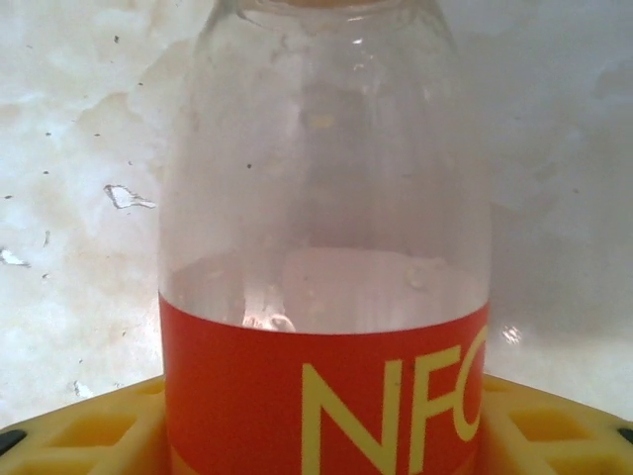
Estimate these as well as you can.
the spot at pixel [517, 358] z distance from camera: 112mm
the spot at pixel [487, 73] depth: 94mm
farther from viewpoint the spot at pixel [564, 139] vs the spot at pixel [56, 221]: the spot at pixel [56, 221]
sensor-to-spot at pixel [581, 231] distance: 100mm
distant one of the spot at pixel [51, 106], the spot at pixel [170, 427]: the spot at pixel [51, 106]
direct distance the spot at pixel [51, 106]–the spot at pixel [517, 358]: 157mm
